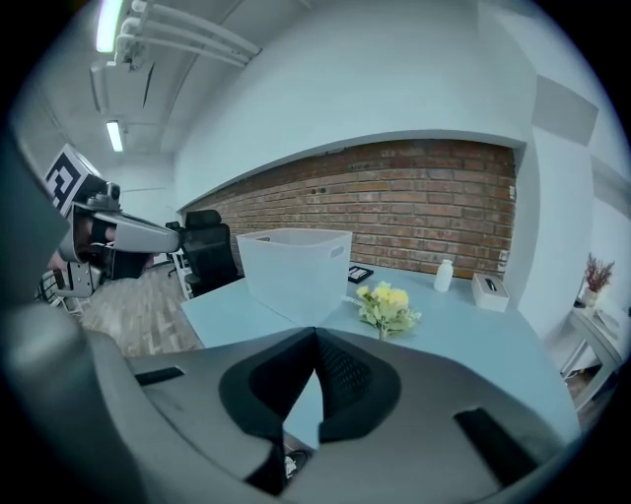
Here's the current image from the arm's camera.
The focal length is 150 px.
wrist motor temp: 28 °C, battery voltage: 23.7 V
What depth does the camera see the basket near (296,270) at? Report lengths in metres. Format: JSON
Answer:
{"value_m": 0.324}
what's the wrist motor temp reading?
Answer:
The wrist motor is at 28 °C.
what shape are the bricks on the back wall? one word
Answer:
Rectangular
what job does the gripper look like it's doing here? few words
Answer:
Tabletop pick and place, probably
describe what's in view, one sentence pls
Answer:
A gripper faces a light blue table holding a translucent white bin, yellow flowers, a white bottle and a small white box, with a brick wall panel behind and another gripper at the left.
